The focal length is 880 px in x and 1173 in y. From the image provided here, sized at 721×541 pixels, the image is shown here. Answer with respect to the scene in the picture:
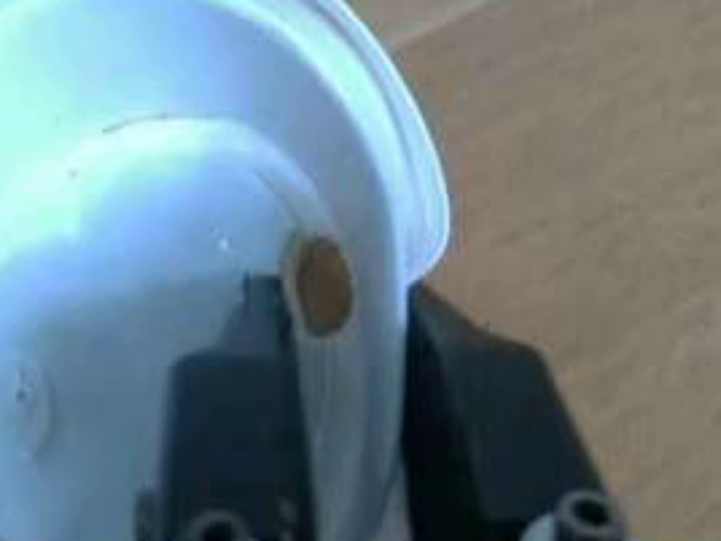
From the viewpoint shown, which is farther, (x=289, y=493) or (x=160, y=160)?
(x=160, y=160)

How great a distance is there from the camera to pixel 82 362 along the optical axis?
0.134m

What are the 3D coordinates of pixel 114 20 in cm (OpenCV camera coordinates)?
(-3.8, -2.9, 13.1)

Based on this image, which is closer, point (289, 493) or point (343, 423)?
point (289, 493)

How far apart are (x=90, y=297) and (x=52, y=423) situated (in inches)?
0.64

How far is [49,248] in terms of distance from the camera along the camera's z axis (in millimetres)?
135

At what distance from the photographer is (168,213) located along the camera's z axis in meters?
0.137

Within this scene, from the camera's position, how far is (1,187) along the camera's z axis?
133 millimetres

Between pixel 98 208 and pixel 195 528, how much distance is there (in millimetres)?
64

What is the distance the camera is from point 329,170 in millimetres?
134

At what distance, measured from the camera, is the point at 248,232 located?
0.137m

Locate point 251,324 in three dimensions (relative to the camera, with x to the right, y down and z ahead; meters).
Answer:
(-0.015, 0.005, 0.116)

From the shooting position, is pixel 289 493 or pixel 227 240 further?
pixel 227 240

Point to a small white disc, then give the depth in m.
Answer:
[92, 378], 0.134 m

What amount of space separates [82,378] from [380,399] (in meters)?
0.047

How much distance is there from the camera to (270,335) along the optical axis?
0.113m

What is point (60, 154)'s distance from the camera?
136 mm
